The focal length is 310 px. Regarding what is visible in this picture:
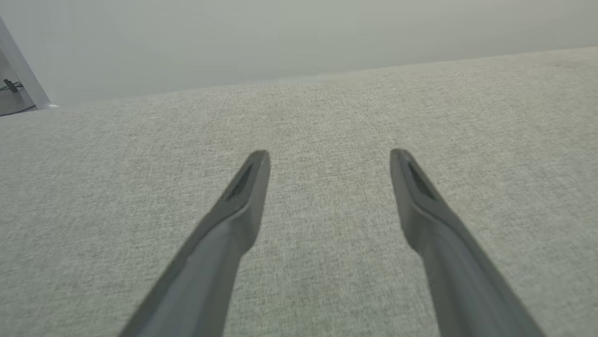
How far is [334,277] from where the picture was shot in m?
0.129

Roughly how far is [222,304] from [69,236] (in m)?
0.129

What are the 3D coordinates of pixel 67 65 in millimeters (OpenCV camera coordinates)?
(-374, -167, 492)

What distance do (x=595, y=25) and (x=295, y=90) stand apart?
2.037 ft

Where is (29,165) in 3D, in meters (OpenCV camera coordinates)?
(-0.179, -0.002, 0.208)

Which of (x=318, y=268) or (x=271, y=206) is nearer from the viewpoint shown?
(x=318, y=268)

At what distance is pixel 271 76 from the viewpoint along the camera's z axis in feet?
1.696

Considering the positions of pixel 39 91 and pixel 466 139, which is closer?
pixel 466 139

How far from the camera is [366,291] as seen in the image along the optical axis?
0.407 feet

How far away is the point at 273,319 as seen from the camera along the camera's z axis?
0.120m

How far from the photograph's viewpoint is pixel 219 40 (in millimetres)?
474

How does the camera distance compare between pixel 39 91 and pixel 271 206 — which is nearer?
pixel 271 206

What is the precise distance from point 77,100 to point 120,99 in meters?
0.328

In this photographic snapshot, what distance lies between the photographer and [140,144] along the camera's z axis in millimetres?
213

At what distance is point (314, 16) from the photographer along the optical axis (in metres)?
0.454

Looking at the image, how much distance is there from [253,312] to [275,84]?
0.218 metres

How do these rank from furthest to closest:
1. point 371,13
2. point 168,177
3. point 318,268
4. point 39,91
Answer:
point 39,91, point 371,13, point 168,177, point 318,268

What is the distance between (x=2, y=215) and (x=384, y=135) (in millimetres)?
227

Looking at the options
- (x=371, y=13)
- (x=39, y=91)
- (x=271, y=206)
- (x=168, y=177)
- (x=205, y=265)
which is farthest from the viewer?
(x=39, y=91)

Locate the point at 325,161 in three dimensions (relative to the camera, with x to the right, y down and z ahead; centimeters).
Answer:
(1.6, -0.5, 18.2)

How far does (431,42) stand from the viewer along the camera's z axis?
0.491 meters

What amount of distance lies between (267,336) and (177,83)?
0.493m

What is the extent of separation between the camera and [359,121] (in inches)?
8.39
